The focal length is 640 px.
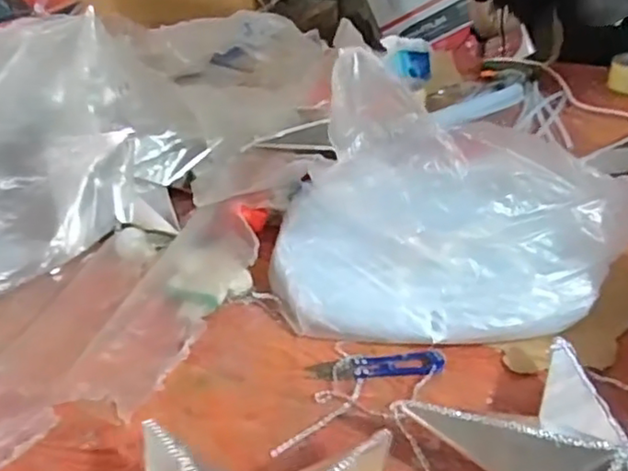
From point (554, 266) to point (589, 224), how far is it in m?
0.061

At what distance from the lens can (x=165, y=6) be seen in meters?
1.686

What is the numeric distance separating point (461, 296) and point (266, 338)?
0.191 m

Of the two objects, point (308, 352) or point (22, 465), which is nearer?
point (22, 465)

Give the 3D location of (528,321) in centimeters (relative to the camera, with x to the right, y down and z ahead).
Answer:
(18.7, 7.5, 56.2)

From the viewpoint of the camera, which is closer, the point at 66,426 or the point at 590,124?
the point at 66,426

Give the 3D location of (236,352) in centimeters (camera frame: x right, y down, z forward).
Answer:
(-7.4, 11.2, 60.7)

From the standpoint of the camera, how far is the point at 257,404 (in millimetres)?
549

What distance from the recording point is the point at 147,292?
0.660 m

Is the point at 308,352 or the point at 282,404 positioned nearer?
the point at 282,404

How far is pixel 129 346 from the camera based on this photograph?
0.601m

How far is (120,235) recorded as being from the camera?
0.750 meters

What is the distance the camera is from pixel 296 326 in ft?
2.061

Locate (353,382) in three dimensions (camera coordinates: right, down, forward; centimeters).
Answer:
(3.4, 12.8, 55.7)

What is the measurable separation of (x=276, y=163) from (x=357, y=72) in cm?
19.9

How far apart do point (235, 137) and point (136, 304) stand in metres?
0.281

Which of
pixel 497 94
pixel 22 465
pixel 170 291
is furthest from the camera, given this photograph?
pixel 497 94

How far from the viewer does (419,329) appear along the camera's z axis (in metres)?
0.575

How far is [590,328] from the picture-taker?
0.657m

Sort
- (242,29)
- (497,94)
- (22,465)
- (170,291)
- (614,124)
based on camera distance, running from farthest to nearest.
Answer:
(242,29) → (497,94) → (614,124) → (170,291) → (22,465)

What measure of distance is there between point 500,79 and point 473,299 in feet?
2.435

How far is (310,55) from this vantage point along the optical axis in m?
1.151

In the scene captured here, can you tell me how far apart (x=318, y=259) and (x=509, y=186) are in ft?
0.615
